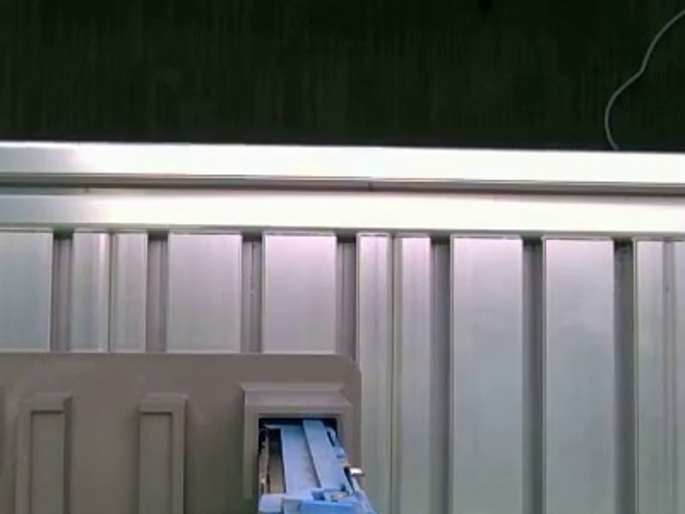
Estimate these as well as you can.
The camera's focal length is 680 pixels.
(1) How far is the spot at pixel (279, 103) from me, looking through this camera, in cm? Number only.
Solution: 111.7
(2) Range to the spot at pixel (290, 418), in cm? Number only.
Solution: 24.2
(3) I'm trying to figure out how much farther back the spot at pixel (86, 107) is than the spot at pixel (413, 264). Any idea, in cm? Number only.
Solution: 78.3
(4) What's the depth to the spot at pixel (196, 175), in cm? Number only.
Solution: 28.2
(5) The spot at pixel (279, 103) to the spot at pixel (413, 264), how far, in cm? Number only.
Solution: 87.3
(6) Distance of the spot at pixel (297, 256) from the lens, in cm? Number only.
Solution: 28.6
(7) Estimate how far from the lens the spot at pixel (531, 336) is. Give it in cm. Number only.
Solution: 29.9
